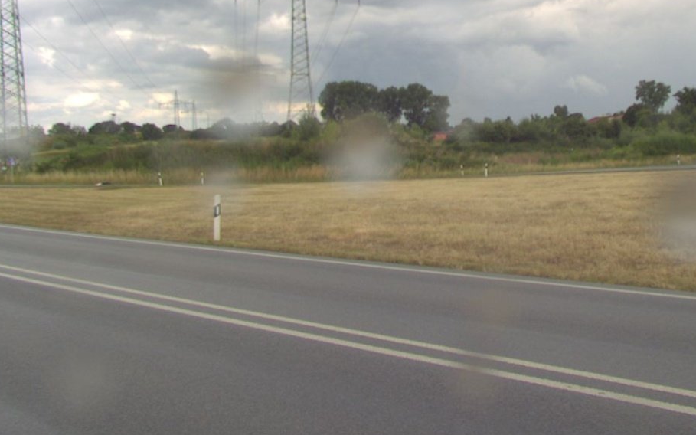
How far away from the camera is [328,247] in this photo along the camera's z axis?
54.2ft

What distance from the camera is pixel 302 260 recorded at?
13573 mm

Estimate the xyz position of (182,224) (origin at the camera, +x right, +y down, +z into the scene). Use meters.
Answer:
(-5.08, 0.18, 24.49)

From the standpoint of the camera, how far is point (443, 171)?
78.1 m

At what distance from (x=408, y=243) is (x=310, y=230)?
14.3 ft

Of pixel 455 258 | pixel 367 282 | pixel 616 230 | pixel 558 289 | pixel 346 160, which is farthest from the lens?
pixel 346 160

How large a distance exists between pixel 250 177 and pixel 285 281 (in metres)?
66.3

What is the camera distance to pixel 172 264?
13393mm

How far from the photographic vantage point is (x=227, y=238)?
19.5m

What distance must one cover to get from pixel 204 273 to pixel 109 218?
17.4 meters

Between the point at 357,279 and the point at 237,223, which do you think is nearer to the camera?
the point at 357,279

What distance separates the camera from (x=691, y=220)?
18598mm

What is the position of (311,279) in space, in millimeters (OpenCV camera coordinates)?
(-496, 843, 10965)

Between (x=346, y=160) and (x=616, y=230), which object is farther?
(x=346, y=160)

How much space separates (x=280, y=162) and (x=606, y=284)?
233ft

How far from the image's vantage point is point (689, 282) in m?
9.90

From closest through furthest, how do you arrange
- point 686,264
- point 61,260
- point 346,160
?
point 686,264 → point 61,260 → point 346,160

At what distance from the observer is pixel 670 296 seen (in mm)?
8597

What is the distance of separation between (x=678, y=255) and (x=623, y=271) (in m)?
1.67

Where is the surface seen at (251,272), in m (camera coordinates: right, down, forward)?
(-1.46, 0.81, 12.04)

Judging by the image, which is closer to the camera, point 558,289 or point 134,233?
point 558,289

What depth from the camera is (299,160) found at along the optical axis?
3126 inches

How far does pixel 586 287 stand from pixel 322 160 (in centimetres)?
7025
